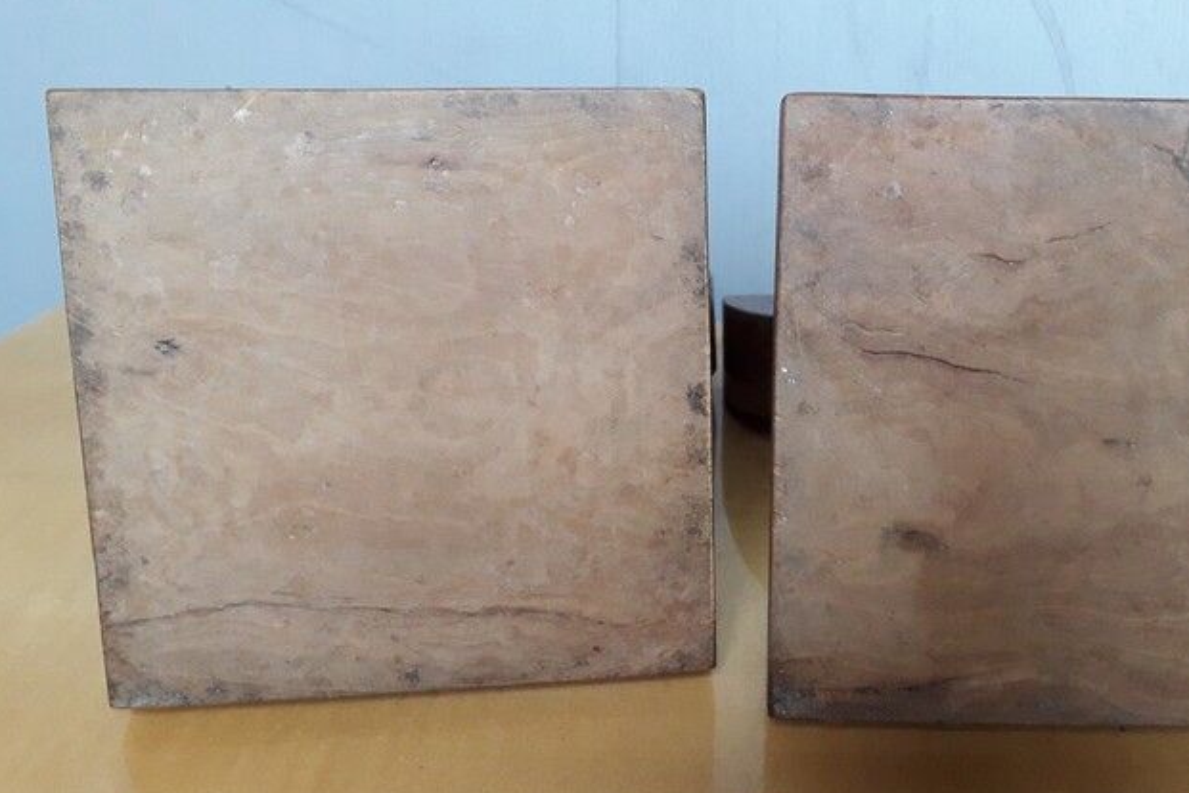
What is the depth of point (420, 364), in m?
0.253
